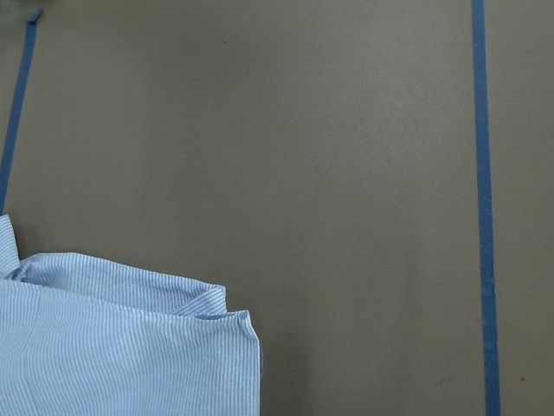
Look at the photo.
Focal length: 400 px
depth to the surface at (125, 369): 295 mm
the surface at (143, 135) observed depth: 340 mm
the surface at (208, 214) distance to camera: 321 mm
the surface at (199, 185) depth value: 327 mm
the surface at (108, 247) observed depth: 324 mm
the surface at (230, 32) range from camera: 353 mm
sensor-to-surface at (346, 80) distance: 334 mm
